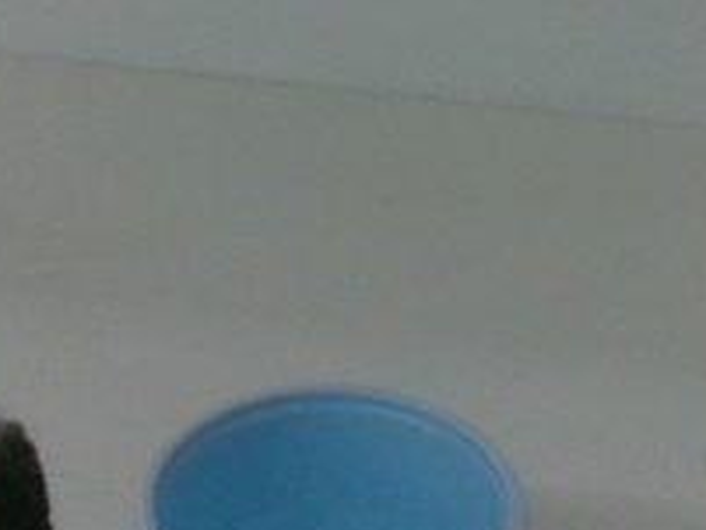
| depth to point (602, 465) | 44.7 cm |
| point (345, 159) distance from lens | 61.1 cm |
| nearer of point (556, 489) and point (208, 89) | point (556, 489) |
| point (135, 257) ↔ point (598, 440) distance | 17.1 cm |
| point (135, 257) depth value | 53.5 cm |
| distance from camera to point (598, 440) | 45.7 cm |
| estimated depth of point (124, 335) | 49.2 cm |
| distance point (602, 465) to point (345, 159) | 20.4 cm |
